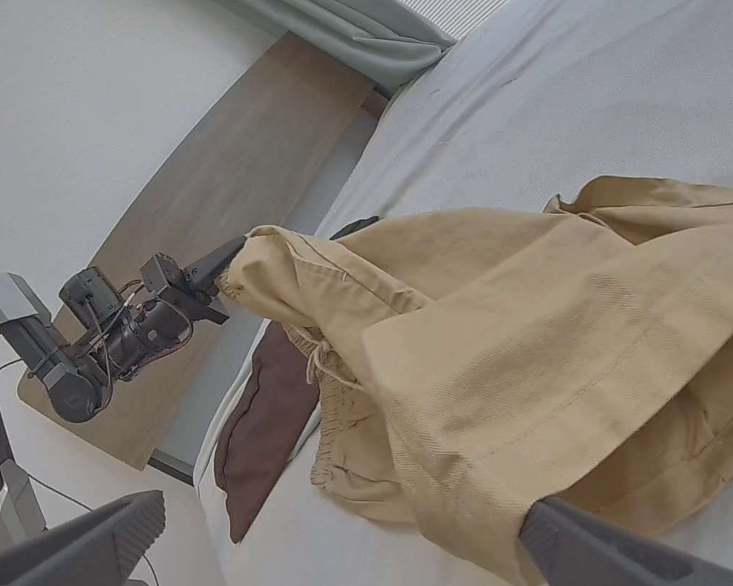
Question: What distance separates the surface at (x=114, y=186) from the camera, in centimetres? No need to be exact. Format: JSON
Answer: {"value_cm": 88}

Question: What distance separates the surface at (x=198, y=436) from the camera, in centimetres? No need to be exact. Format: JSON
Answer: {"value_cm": 87}

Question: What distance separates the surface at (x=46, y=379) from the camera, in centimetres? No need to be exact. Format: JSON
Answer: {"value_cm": 29}

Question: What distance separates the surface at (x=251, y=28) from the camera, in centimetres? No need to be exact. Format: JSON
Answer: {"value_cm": 117}

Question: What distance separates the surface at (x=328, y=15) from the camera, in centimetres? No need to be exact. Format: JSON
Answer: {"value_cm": 104}

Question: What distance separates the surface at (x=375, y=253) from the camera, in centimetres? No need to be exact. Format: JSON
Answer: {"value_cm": 31}

